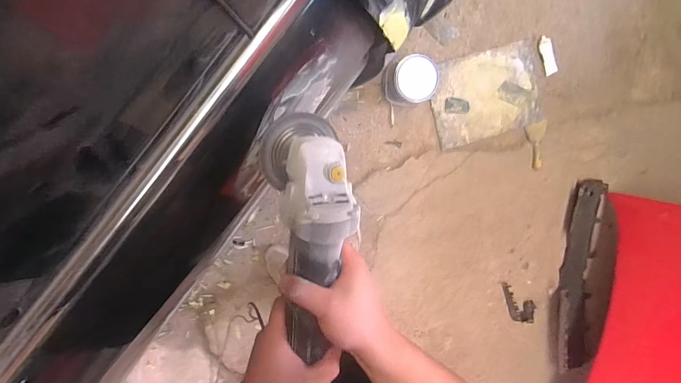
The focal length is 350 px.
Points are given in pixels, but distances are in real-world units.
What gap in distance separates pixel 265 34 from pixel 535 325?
1.76m

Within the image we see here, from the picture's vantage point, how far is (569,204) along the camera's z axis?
1.47 m

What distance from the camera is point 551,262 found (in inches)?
60.26

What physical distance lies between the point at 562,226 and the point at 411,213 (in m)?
0.67

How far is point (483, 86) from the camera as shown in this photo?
1365mm

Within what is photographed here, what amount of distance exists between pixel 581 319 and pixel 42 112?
204.3cm

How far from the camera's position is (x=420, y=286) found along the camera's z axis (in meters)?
1.48

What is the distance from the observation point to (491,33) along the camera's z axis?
1354 mm

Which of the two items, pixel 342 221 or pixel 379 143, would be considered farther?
pixel 379 143

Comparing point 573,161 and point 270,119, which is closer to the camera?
point 270,119

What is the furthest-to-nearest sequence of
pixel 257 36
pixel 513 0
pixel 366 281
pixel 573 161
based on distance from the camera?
pixel 573 161, pixel 513 0, pixel 366 281, pixel 257 36

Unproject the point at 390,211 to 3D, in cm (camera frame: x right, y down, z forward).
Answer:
(20.1, 8.0, 139.5)

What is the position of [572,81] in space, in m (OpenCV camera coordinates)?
(0.946, -0.449, 1.424)

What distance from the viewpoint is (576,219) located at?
148.5 cm

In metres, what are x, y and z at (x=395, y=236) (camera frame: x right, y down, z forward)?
(0.221, 0.181, 1.406)

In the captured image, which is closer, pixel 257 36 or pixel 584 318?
pixel 257 36

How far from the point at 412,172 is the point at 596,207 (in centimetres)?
83.8

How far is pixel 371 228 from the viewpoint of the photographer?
139.2 cm

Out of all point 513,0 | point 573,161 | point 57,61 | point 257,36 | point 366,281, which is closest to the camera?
point 57,61

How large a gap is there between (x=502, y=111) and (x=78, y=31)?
1464mm

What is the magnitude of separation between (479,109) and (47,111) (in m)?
1.41

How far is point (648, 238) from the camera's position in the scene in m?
1.54

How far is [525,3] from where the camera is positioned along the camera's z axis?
4.441 ft
